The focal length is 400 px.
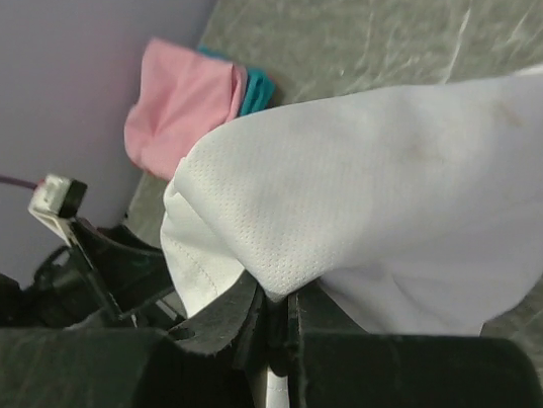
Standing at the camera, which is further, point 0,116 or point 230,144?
point 0,116

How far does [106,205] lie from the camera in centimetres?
78.8

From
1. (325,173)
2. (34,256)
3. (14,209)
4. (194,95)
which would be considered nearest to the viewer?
(325,173)

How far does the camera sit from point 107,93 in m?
0.718

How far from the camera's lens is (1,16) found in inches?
22.84

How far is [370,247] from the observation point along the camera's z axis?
12.3cm

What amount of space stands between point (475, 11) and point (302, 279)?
491 millimetres

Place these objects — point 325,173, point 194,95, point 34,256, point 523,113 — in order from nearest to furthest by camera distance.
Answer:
point 325,173 → point 523,113 → point 194,95 → point 34,256

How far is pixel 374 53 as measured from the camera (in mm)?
528

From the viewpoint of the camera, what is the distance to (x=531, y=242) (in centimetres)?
16.3

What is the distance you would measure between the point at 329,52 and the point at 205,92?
0.190 m

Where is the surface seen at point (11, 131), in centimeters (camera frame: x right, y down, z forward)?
(-39.9, -11.2, 63.5)

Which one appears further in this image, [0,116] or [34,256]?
[34,256]

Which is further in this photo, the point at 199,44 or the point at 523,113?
the point at 199,44

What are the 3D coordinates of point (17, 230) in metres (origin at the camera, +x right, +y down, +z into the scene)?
(-0.426, 0.044, 0.689)

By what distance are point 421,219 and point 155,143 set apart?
571 mm

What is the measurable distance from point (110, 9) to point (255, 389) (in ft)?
2.447

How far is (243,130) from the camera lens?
13.3 cm

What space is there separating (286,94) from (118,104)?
12.92 inches

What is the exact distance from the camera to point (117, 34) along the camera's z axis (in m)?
0.696

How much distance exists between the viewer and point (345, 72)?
550 mm

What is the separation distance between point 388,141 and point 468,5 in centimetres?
44.0

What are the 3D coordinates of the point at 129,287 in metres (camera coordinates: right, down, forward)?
(-0.128, 0.075, 0.366)
